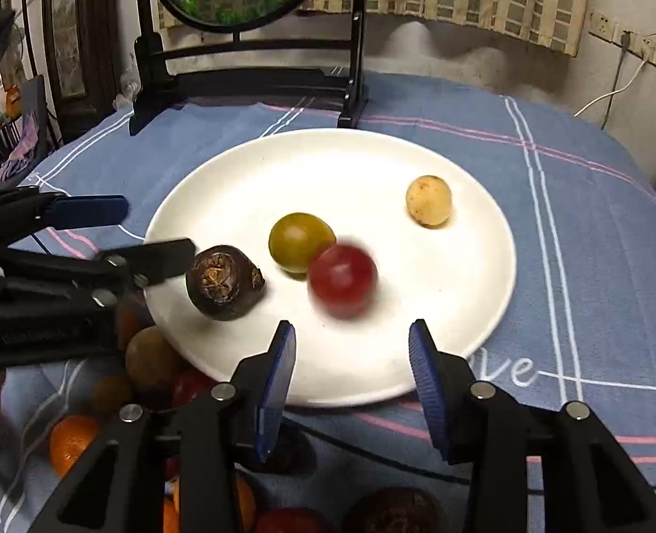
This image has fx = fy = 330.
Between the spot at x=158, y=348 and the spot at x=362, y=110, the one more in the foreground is the spot at x=158, y=348.
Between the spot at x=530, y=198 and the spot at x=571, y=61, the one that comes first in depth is the spot at x=530, y=198.
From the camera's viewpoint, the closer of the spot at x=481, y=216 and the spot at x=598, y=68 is the spot at x=481, y=216.
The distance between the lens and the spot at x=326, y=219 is 26 centimeters.
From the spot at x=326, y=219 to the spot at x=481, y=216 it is 12 centimeters.
